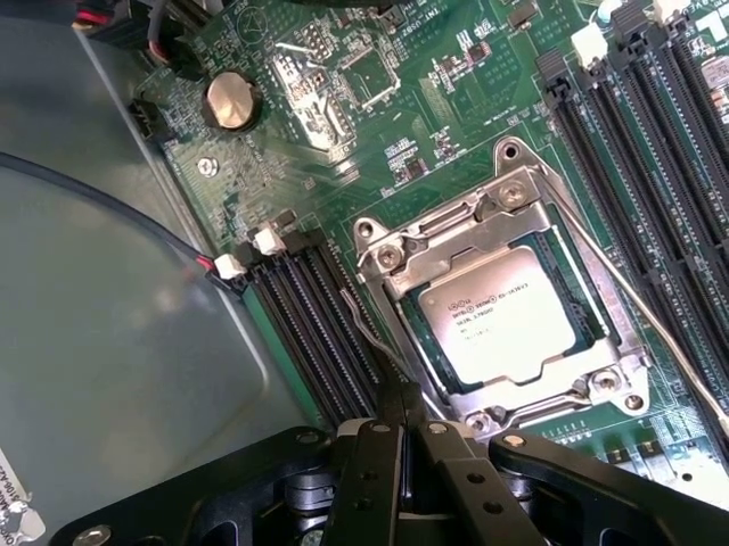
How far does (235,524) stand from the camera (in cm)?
8.8

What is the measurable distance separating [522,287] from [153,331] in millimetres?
124

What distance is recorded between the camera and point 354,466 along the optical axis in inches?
3.61

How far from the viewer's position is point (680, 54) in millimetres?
125

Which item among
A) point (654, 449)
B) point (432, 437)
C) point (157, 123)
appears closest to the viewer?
point (432, 437)

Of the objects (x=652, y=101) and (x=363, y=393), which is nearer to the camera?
(x=652, y=101)

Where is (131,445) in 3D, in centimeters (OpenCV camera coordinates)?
(-6.5, 4.7, 12.5)

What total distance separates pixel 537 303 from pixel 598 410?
0.047 m

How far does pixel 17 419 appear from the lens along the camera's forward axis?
0.341 ft

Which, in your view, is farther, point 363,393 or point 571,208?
point 363,393

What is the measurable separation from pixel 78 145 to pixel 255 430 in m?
0.120

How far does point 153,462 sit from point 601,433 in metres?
0.149

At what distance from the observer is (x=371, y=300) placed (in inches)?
6.78

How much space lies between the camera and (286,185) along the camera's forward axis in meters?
0.174

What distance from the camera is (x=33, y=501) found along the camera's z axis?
10.0 cm

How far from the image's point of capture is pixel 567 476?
90 mm

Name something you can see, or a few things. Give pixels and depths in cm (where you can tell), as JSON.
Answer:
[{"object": "green motherboard", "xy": [445, 102], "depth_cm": 15.0}, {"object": "round coin battery", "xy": [230, 100], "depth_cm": 16.8}, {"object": "cpu", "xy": [504, 314], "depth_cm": 15.2}, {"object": "thin wire lever", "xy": [657, 325]}]

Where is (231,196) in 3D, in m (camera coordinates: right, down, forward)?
(-0.054, -0.034, 0.183)
